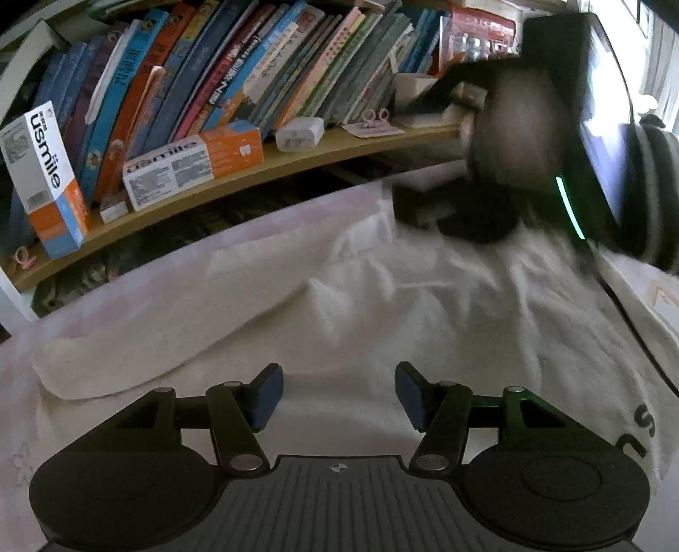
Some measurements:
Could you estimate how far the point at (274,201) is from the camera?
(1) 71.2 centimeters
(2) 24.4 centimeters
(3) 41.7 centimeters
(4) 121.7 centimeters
(3) 41.7 centimeters
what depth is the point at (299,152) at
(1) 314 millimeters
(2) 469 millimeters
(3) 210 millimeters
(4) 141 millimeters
(1) 314 millimeters
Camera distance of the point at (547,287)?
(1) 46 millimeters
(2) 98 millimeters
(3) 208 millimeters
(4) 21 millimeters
(3) 208 millimeters
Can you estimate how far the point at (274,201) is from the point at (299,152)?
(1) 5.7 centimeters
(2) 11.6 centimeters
(2) 11.6 centimeters
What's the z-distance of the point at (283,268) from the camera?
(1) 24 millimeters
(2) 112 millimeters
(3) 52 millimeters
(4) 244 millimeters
(4) 244 millimeters
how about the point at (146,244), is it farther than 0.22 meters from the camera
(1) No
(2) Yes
(2) Yes
